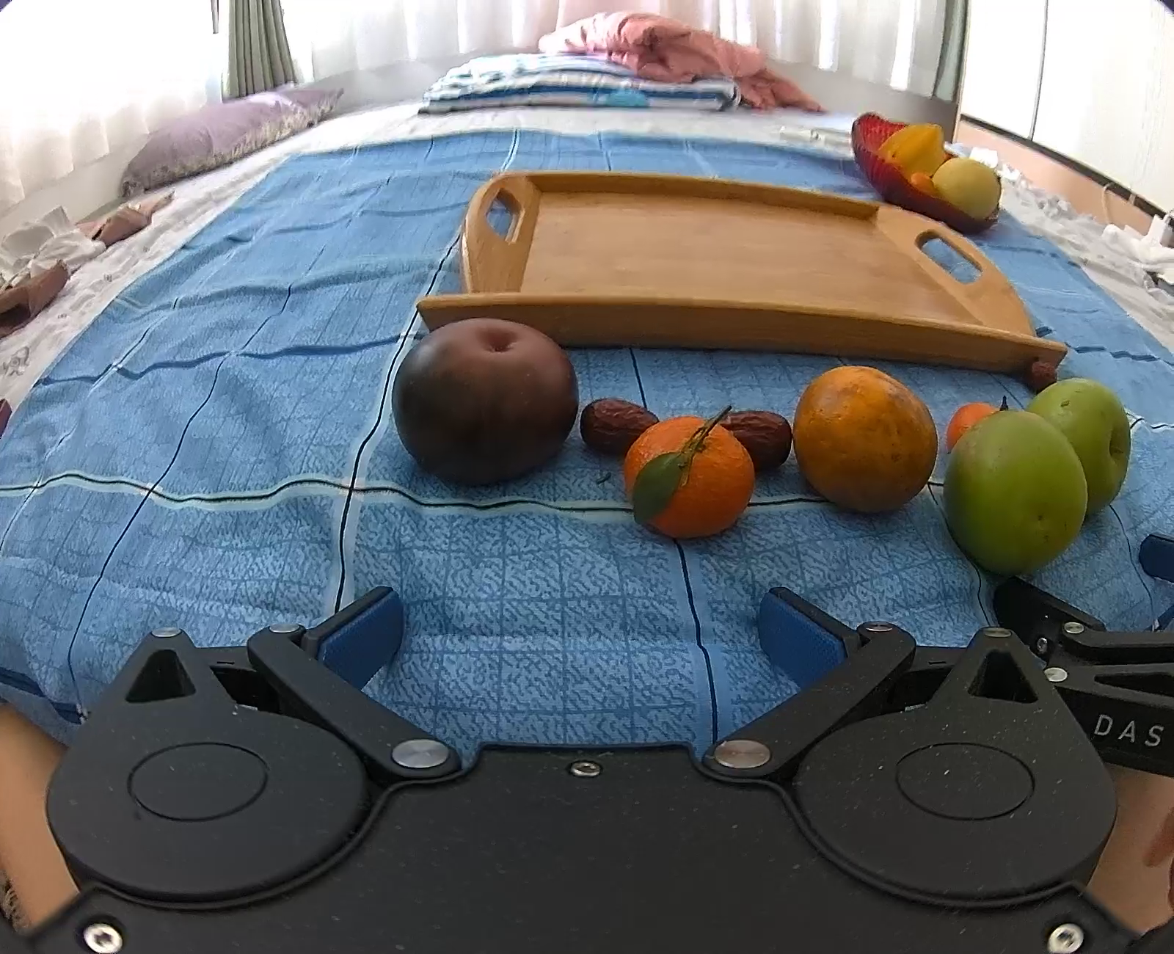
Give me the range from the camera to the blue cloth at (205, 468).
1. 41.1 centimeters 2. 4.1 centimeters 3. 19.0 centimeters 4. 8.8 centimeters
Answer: 3. 19.0 centimeters
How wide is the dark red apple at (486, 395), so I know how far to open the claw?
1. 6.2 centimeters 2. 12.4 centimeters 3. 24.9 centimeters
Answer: 1. 6.2 centimeters
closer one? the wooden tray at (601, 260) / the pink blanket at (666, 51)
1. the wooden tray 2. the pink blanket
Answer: 1. the wooden tray
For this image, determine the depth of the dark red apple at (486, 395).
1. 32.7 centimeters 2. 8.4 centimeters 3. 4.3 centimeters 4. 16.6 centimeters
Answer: 4. 16.6 centimeters
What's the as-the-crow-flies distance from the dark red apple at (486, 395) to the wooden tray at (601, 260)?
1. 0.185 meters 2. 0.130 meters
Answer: 1. 0.185 meters
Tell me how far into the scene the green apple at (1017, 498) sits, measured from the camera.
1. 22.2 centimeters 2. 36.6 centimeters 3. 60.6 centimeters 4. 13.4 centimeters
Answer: 4. 13.4 centimeters
